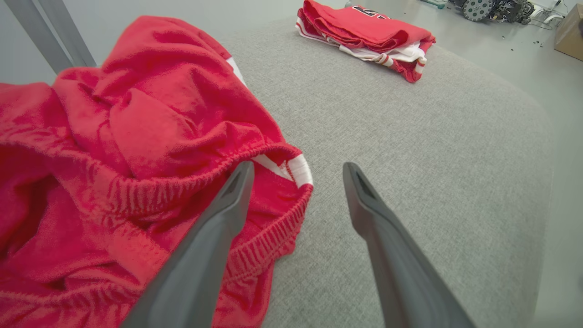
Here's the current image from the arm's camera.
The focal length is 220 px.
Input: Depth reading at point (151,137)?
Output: About 0.087 meters from the camera.
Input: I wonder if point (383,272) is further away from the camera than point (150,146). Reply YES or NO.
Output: NO.
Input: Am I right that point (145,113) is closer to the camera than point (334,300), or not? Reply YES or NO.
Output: YES.
